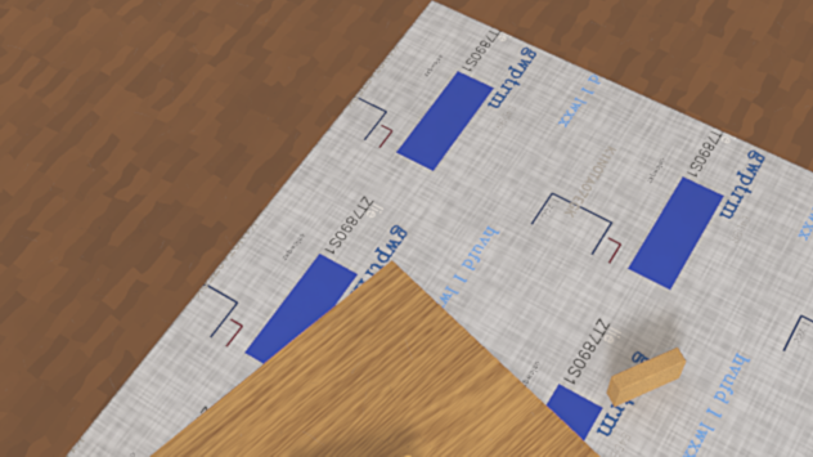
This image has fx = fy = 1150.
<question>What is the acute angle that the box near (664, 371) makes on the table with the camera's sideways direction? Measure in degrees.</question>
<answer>Roughly 24 degrees.</answer>
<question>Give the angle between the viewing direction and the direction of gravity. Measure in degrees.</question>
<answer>Roughly 31 degrees.</answer>
